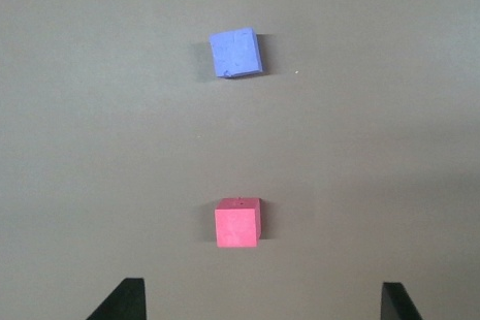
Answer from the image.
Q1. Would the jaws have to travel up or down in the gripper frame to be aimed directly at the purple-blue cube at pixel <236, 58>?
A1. Up

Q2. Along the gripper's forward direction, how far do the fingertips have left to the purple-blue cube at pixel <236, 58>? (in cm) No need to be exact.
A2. Approx. 41 cm

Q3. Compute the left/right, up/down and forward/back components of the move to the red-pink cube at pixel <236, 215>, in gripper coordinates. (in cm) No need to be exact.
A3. 7 cm to the left, 7 cm down and 42 cm forward

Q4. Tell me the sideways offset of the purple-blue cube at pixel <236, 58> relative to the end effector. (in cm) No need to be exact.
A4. 6 cm to the left

